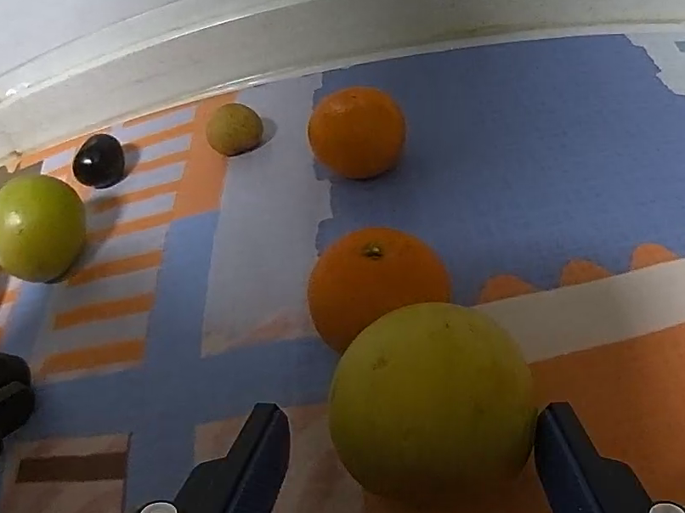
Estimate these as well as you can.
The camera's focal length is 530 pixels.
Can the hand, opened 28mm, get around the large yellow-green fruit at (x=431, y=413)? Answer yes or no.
no

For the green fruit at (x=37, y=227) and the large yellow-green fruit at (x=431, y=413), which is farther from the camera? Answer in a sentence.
The green fruit, it's more distant.

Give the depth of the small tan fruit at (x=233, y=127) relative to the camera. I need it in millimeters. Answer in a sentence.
It's 233mm away.

